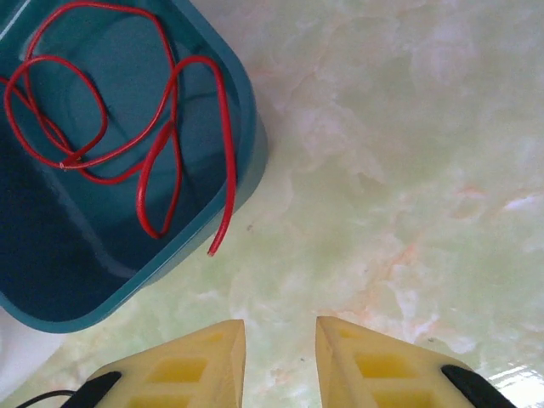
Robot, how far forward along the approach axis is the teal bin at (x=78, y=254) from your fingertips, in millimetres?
roughly 108 mm
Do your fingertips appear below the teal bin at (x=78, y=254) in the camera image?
yes
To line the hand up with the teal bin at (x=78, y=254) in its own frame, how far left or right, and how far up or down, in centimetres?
left by 12.7 cm and down by 4.5 cm
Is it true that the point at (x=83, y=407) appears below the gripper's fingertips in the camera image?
yes
